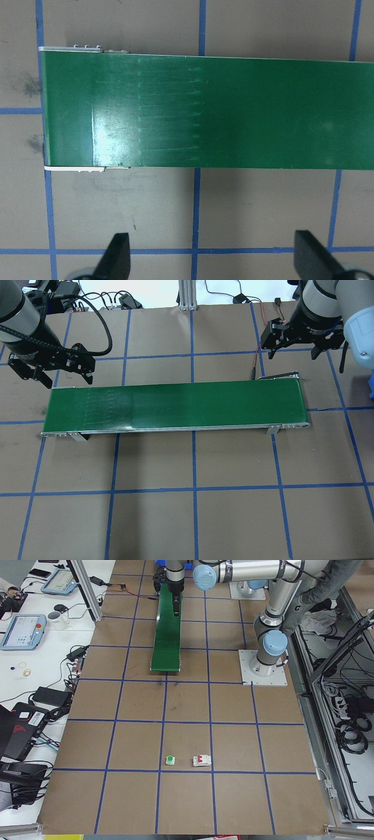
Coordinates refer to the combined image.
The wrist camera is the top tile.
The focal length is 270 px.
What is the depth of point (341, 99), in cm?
37.7
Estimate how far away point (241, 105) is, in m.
0.369
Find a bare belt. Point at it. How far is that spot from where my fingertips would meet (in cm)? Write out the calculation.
Where the fingertips would meet: pixel (209, 238), depth ≈ 16.0 cm
Bare belt: pixel (204, 111), depth ≈ 36.8 cm
Forward = object depth - fingertip depth = 36.8 - 16.0 = 20.8 cm
Right of the fingertips ≈ 0.9 cm
Down from the fingertips ≈ -9.6 cm
Straight-line distance = √(forward² + right² + down²) = √(20.8² + 0.9² + (-9.6)²) = 22.9 cm
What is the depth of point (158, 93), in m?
0.361
